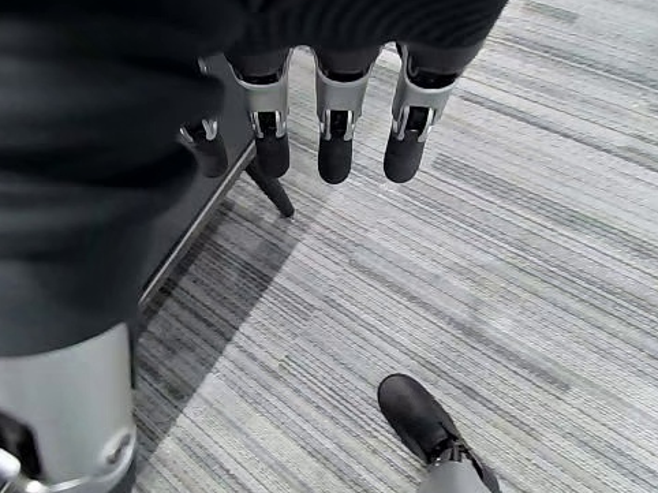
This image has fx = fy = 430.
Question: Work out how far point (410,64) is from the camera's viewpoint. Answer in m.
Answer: 0.113 m

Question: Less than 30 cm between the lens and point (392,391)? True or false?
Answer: False

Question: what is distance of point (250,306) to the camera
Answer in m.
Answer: 0.658 m

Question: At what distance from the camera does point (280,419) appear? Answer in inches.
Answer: 23.3 in

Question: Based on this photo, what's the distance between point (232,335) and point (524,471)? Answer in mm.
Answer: 426 mm

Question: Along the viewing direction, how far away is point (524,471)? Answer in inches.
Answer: 20.4 in

